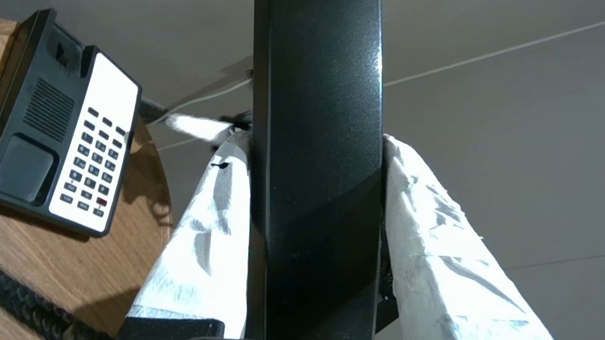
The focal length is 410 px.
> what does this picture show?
it's a gripper's view of a long, smooth black object between its white-covered fingers, with a phone with a keypad on a wooden surface off to the left.
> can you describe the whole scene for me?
a long black object fills the middle of the view, with a white-wrapped gripper finger on each side. on the left, a dark phone base with a white keypad panel sits on a wooden surface with a rounded edge, and a black coiled cord shows in the lower corner. the background is a plain grey floor with thin lines across it.
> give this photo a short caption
a long black object between two white-wrapped gripper fingers, near a desk phone.
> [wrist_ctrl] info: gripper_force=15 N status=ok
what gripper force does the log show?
15 N
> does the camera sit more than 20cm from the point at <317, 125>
no
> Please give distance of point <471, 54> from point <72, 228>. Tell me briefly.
About 91.5cm apart.
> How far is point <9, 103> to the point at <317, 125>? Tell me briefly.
Straight line: 38.8cm.
